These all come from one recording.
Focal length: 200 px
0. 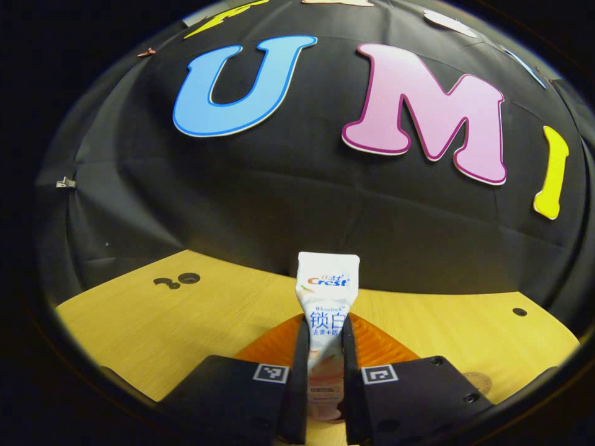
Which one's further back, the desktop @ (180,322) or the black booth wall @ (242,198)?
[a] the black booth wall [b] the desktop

[a] the black booth wall

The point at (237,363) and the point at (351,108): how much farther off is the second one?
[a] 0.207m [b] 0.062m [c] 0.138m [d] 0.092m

[a] 0.207m

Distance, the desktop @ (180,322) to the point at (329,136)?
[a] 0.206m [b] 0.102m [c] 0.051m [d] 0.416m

[d] 0.416m

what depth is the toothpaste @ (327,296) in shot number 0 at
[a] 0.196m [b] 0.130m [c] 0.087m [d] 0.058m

[b] 0.130m

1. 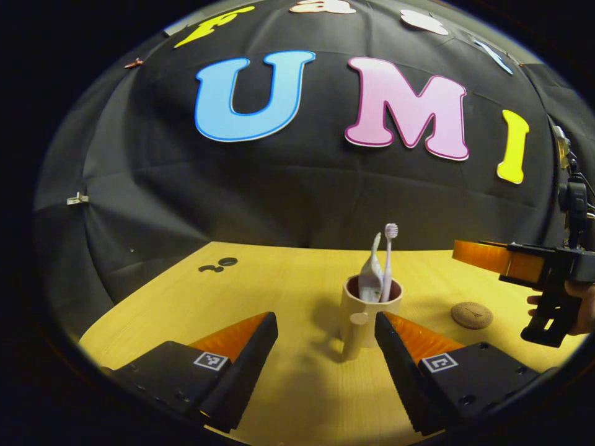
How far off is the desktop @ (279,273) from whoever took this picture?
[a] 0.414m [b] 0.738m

[a] 0.414m

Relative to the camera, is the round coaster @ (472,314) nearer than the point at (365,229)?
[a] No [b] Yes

[b] Yes

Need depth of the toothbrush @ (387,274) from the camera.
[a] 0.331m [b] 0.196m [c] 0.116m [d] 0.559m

[b] 0.196m

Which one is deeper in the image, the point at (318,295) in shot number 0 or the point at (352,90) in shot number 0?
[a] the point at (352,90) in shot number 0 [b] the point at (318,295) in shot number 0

[a] the point at (352,90) in shot number 0

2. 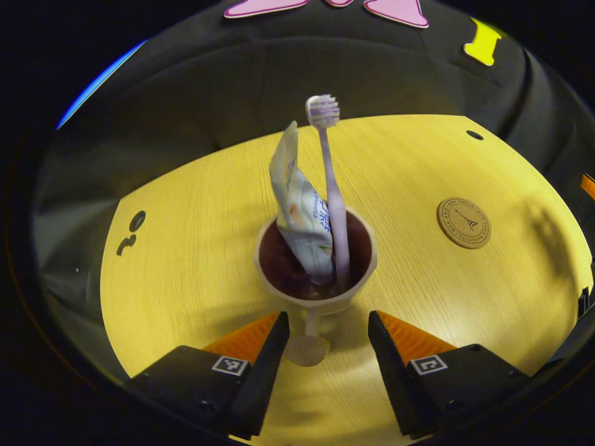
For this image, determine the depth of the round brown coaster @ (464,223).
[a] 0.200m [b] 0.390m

[a] 0.200m

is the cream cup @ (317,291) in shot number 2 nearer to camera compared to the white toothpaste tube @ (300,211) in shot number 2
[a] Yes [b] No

[b] No

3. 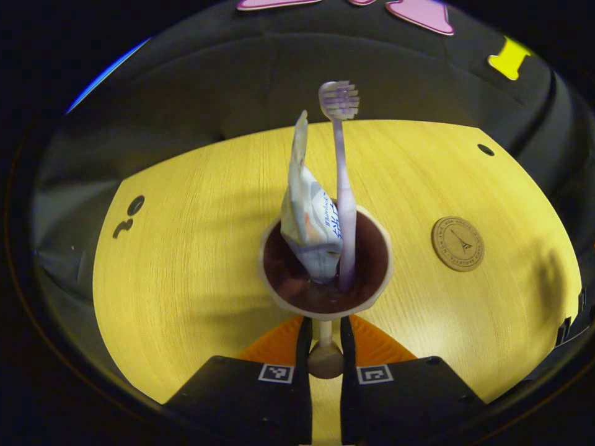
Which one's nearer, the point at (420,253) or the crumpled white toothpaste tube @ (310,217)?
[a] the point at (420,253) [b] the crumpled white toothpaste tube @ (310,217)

[b] the crumpled white toothpaste tube @ (310,217)

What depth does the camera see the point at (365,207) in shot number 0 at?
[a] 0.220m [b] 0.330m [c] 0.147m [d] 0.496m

[b] 0.330m

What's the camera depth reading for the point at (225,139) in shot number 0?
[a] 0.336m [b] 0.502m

[a] 0.336m

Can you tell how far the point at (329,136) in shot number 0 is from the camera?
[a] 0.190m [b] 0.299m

[b] 0.299m

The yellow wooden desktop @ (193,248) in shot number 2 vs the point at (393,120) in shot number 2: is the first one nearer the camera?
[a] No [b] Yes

[b] Yes

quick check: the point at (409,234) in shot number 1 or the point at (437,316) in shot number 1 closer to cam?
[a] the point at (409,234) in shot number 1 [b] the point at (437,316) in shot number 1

[b] the point at (437,316) in shot number 1

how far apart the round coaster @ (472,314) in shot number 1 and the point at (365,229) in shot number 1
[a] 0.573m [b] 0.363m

[b] 0.363m

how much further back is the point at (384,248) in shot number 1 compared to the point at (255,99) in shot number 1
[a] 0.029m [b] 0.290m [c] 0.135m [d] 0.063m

[c] 0.135m

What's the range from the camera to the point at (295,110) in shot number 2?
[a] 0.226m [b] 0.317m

[b] 0.317m

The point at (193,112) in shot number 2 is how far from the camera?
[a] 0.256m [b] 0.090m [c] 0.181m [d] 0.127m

[a] 0.256m

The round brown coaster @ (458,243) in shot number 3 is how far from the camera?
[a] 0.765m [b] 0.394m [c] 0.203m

[c] 0.203m

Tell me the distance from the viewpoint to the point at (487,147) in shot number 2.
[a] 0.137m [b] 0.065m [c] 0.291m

[c] 0.291m

